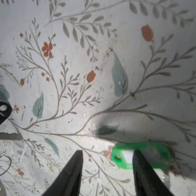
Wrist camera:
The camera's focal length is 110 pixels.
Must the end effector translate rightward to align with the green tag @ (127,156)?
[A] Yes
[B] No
A

